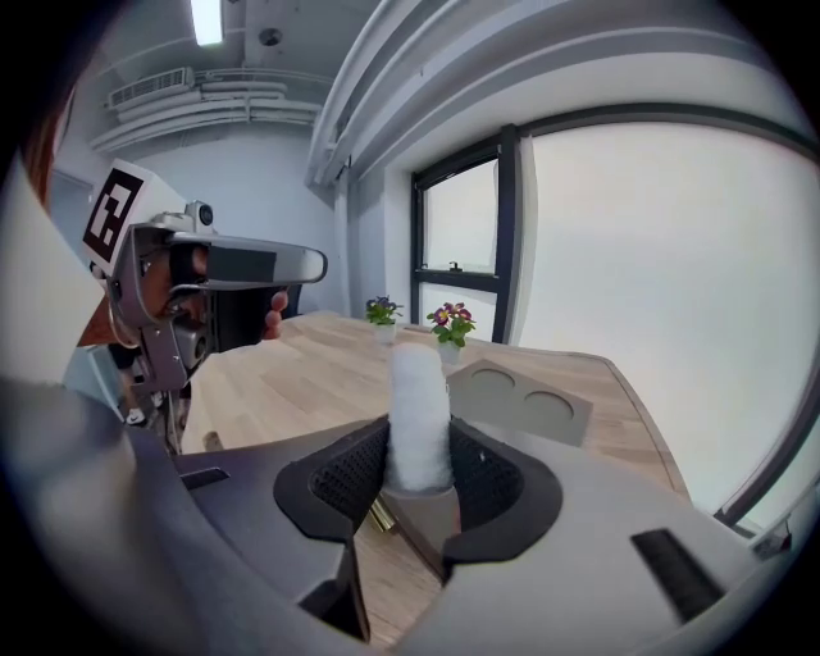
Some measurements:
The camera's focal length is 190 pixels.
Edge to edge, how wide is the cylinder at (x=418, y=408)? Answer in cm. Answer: 3.4 cm or so.
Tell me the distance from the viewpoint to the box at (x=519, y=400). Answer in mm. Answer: I'd say 278 mm.
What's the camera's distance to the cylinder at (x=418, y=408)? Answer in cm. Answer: That's 10.2 cm.
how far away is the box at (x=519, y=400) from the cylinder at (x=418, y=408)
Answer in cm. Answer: That's roughly 25.0 cm.
